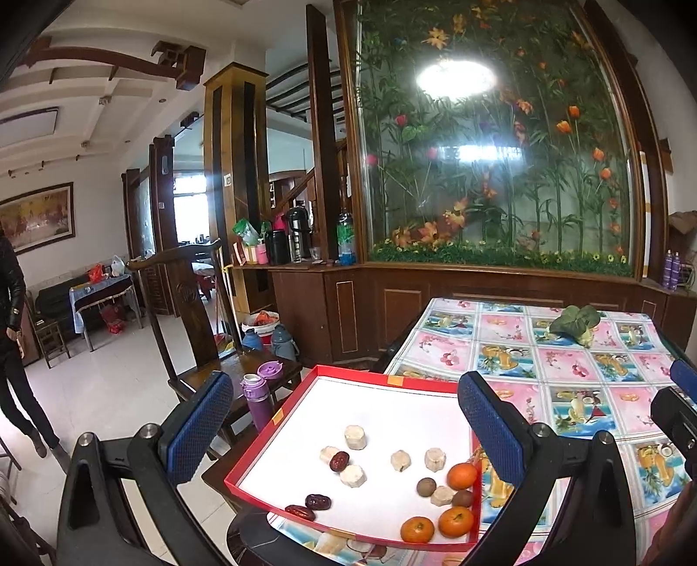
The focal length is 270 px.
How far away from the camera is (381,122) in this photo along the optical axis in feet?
4.609

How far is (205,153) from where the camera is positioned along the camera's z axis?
1.923 meters

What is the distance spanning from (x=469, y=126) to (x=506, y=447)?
162.7 centimetres

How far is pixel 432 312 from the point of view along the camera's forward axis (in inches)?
28.52

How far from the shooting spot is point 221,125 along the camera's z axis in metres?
1.751

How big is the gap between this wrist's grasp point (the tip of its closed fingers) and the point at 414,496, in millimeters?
219

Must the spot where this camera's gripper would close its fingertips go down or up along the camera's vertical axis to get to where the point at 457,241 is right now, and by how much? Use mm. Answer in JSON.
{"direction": "up", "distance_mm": 340}

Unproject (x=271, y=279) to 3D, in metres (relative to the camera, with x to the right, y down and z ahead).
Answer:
(-0.651, -0.129, 2.280)

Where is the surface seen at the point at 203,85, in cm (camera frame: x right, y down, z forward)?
(-141.7, -208.0, 176.7)

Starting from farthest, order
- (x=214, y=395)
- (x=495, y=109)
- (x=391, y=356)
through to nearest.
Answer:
(x=495, y=109)
(x=391, y=356)
(x=214, y=395)

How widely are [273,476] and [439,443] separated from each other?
8.32 inches

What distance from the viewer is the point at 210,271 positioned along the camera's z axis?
11.080ft

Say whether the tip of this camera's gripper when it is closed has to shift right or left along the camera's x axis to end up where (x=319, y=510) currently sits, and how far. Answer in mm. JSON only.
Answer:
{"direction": "left", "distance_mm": 27}

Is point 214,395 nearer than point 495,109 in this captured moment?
Yes

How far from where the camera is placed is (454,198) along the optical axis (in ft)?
4.436

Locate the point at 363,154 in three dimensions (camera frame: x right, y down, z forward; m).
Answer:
(0.106, -0.867, 1.502)

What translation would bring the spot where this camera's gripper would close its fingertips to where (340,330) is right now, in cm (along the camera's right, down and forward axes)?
(-3.3, 20.2, 162.0)

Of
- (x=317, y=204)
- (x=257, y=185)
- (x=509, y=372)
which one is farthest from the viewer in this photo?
(x=257, y=185)

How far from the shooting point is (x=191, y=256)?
98.6 centimetres

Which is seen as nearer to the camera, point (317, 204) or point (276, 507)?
point (276, 507)

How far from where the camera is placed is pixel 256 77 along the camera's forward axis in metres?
1.779

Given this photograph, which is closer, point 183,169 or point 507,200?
point 507,200

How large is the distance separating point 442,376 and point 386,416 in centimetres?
15.7

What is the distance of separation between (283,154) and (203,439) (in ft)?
17.732

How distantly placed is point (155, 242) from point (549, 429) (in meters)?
3.987

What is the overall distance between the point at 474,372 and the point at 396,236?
1.548 metres

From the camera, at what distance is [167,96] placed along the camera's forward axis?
6.538 ft
